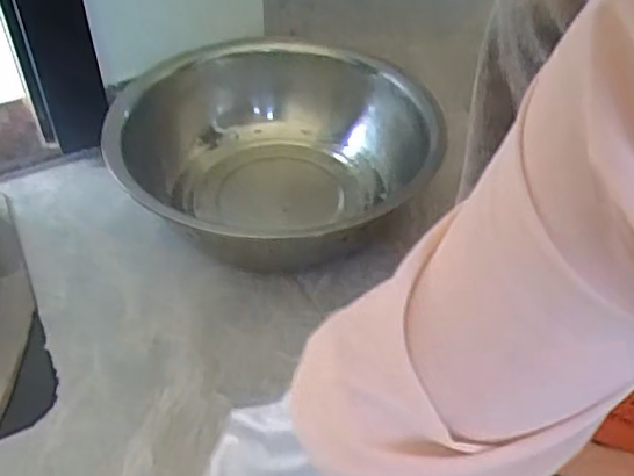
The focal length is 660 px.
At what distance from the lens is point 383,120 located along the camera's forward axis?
85.3 centimetres

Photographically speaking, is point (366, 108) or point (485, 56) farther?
point (366, 108)

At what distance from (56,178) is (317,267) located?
38.0cm

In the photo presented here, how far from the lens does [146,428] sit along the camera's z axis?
0.63 metres

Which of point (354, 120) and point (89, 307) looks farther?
point (354, 120)

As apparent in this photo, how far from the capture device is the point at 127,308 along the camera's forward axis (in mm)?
722

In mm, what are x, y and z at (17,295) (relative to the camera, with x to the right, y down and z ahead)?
(-324, 62, 719)

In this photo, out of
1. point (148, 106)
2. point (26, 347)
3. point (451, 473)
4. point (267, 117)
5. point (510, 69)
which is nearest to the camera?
point (451, 473)

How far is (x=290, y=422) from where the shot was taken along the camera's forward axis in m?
0.30

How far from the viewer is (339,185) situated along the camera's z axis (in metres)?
0.87

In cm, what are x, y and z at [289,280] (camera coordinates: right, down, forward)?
(-3.1, 4.8, 74.4)

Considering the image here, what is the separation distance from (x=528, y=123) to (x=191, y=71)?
2.204 ft

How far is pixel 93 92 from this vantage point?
81.8 cm

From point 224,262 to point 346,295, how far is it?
0.14 m

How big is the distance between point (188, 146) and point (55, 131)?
0.19 meters

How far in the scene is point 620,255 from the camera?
19.2 centimetres

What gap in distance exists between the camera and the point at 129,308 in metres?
0.72

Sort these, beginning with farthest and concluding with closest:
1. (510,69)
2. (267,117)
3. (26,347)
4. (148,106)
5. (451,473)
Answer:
(267,117)
(148,106)
(26,347)
(510,69)
(451,473)

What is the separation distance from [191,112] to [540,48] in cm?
53.7

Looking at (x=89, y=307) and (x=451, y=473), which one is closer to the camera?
(x=451, y=473)

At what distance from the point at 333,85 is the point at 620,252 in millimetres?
737

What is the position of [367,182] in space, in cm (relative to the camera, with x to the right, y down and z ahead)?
(6.6, -7.2, 86.6)

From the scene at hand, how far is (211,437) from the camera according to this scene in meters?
0.62
